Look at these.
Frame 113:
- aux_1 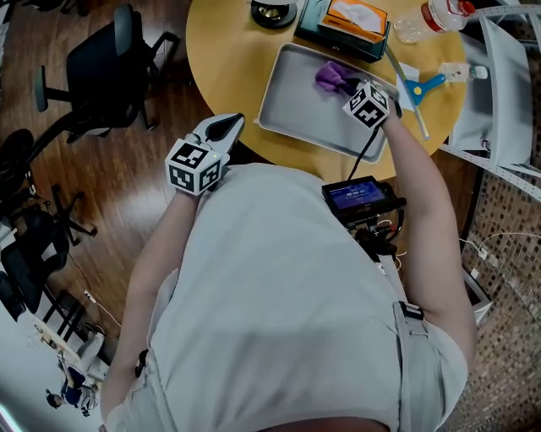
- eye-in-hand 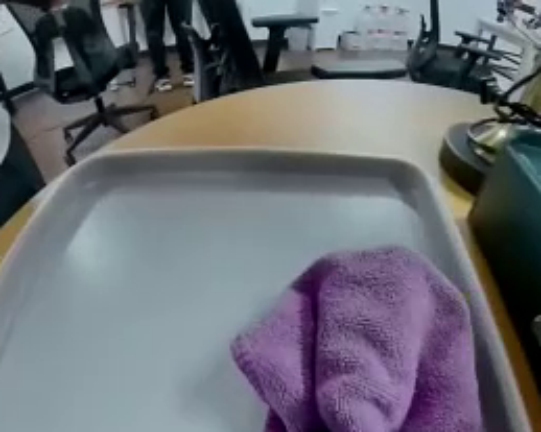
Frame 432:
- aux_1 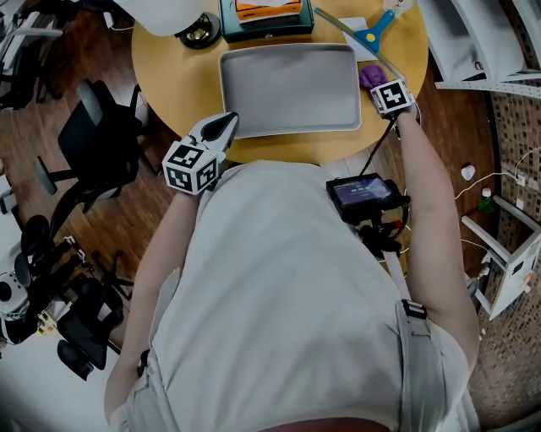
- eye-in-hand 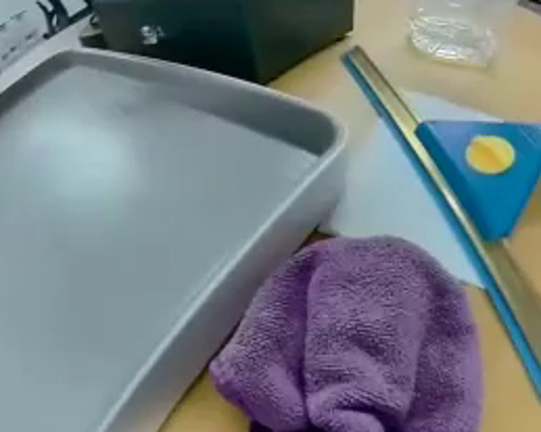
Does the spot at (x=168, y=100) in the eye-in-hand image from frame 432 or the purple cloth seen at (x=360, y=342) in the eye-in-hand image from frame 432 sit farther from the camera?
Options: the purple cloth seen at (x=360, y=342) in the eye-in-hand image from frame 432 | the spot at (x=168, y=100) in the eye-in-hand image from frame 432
the spot at (x=168, y=100) in the eye-in-hand image from frame 432
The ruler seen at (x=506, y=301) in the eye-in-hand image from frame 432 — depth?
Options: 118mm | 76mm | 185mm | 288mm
118mm
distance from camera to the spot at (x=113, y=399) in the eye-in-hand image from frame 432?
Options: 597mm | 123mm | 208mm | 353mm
123mm
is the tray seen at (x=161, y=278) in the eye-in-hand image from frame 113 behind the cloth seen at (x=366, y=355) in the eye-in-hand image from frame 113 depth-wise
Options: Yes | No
Yes
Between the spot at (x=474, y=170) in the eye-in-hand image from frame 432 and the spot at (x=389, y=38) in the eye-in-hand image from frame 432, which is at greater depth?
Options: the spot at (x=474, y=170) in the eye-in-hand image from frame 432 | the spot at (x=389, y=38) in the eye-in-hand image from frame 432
the spot at (x=389, y=38) in the eye-in-hand image from frame 432
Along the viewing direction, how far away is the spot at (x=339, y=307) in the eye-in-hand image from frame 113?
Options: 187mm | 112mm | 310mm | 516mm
112mm
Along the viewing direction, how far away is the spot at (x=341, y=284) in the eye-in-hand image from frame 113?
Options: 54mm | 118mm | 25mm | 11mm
118mm
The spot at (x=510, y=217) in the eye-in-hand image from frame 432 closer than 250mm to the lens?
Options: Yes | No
Yes
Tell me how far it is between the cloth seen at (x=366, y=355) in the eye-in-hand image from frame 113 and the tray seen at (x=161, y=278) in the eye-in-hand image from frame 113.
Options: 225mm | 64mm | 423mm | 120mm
120mm
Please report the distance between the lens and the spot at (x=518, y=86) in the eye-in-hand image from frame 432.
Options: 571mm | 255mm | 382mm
255mm
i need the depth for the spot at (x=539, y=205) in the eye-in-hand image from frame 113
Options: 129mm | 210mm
129mm
